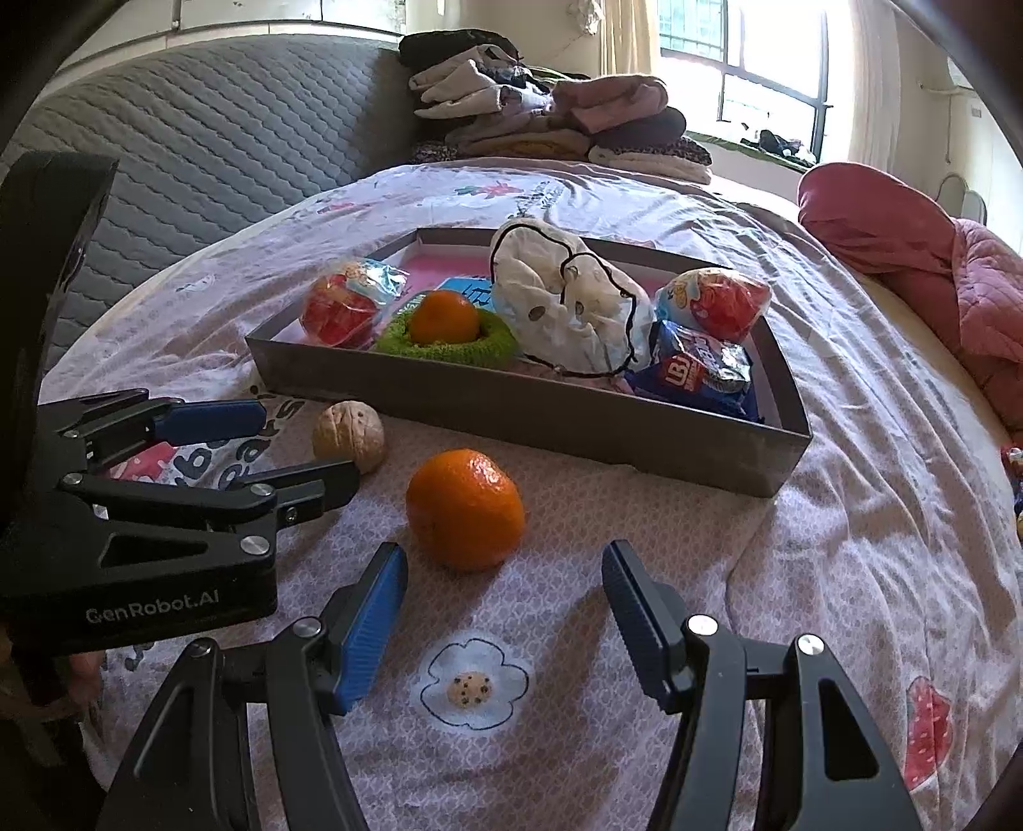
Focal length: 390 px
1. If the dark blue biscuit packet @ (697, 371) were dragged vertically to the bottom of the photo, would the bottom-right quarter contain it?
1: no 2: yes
2
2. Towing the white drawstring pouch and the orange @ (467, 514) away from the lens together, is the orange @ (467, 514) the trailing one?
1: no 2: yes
2
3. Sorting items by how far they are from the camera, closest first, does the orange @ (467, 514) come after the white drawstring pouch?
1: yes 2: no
2
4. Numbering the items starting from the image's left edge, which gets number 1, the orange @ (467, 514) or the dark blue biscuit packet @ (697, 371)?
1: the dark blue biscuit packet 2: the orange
2
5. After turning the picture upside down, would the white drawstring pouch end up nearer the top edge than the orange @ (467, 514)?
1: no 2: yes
1
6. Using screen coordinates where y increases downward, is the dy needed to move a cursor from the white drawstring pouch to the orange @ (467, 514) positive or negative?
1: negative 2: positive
2
